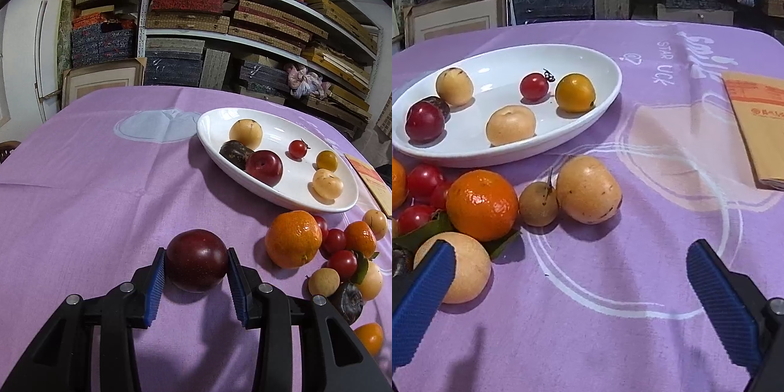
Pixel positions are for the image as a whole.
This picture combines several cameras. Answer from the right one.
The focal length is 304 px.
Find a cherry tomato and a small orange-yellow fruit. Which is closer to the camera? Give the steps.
Cherry tomato: at (534, 86), depth ≈ 31.2 cm
Small orange-yellow fruit: at (575, 93), depth ≈ 27.8 cm
Compare the depths: 27.8 < 31.2
Answer: small orange-yellow fruit
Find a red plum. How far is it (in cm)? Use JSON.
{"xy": [425, 122], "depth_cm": 26.2}
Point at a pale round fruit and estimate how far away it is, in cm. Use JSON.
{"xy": [469, 271], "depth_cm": 14.9}
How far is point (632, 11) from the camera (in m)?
1.29
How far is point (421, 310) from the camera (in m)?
0.08
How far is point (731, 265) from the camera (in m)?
0.16
